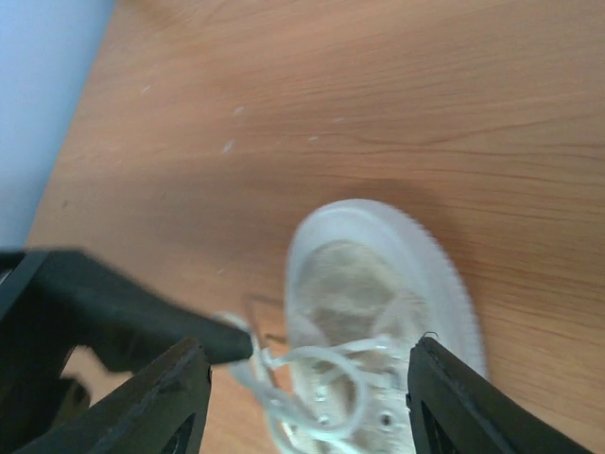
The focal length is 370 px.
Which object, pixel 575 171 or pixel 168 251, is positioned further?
pixel 168 251

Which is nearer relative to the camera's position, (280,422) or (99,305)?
(99,305)

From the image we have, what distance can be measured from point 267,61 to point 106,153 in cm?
28.6

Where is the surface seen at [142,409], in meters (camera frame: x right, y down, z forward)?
(-0.026, 0.030, 0.060)

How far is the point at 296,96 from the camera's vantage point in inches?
12.77

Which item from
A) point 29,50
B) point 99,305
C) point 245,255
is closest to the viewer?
point 99,305

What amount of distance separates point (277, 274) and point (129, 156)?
30.0 centimetres

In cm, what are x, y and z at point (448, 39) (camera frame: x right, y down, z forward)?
(10.0, -12.9, 25.3)

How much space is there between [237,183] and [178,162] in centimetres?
10.5

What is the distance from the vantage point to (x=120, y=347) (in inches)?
6.15

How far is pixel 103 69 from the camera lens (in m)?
0.601

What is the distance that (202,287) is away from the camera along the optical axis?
0.325m

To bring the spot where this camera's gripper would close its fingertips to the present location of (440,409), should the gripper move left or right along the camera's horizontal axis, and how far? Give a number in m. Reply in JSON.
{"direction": "right", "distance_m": 0.027}

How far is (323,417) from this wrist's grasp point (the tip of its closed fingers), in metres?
0.094

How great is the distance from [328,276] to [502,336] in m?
0.095

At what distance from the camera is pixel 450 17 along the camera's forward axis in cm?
25.7

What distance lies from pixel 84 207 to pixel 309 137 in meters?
0.365

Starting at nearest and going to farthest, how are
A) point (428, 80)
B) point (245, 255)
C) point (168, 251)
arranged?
point (428, 80)
point (245, 255)
point (168, 251)

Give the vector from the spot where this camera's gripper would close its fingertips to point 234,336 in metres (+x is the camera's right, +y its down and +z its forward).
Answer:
(-0.027, 0.008, 0.045)

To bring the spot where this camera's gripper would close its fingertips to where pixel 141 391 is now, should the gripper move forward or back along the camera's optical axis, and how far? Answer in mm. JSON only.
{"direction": "back", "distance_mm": 32}

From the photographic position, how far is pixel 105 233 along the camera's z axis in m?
0.448

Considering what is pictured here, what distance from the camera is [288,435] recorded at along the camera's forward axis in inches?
6.77

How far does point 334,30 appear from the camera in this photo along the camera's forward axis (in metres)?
0.320

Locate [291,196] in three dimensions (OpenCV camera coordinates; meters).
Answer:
(-0.009, -0.024, 0.296)

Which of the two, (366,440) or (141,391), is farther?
(366,440)

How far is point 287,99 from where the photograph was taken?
0.329m

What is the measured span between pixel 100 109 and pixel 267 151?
0.383 m
